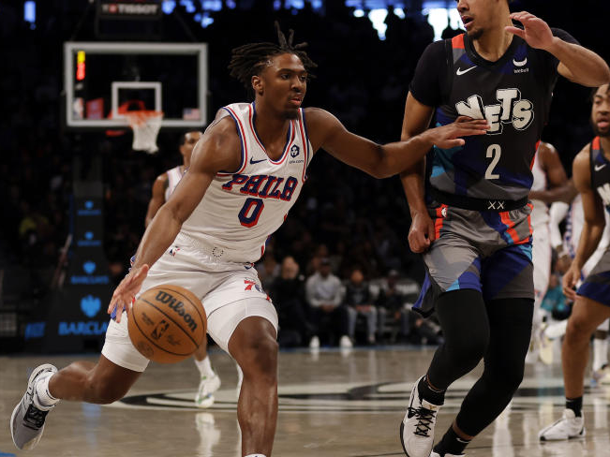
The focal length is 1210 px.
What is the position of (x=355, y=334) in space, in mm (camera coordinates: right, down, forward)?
(692, 1455, 16499)

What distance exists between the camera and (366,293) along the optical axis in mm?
16419

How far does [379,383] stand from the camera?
34.0ft

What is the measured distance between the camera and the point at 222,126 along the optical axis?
4925mm

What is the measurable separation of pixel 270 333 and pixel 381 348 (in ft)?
35.3

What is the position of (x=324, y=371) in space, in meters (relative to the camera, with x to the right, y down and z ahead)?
(0.19, 1.39, 11.71)

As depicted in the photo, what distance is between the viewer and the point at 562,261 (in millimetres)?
9687

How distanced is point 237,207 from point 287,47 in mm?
727

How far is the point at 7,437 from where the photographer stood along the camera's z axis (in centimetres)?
697

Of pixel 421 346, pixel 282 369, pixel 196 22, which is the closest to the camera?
pixel 282 369

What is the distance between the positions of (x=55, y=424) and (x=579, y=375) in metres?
3.25

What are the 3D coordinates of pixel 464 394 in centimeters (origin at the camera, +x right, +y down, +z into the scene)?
(120, 125, 905)

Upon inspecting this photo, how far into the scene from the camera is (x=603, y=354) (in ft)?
33.4

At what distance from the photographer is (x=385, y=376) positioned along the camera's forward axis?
11.0m

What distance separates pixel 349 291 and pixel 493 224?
11.2m

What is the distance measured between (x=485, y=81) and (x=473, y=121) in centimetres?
20

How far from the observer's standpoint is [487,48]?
506cm

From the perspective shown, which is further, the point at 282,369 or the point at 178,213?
the point at 282,369

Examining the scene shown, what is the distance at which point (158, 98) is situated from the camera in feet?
45.3

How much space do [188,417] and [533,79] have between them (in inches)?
154

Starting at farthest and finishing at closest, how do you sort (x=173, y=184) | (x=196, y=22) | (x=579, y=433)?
(x=196, y=22)
(x=173, y=184)
(x=579, y=433)

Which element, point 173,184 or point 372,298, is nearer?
point 173,184

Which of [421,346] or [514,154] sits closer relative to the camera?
[514,154]
